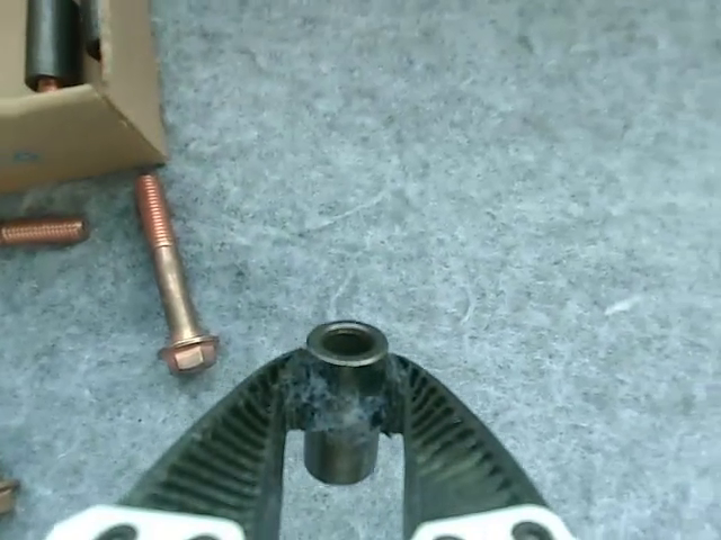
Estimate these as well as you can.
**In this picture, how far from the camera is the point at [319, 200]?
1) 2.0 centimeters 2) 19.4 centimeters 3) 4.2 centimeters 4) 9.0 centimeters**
2

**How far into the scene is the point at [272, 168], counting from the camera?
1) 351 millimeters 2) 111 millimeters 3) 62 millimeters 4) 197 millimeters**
4

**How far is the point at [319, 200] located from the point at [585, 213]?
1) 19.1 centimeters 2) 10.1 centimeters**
2

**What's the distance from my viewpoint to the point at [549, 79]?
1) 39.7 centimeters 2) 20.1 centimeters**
2

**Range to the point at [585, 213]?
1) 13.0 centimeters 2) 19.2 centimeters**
2

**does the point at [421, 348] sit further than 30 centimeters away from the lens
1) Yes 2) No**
2

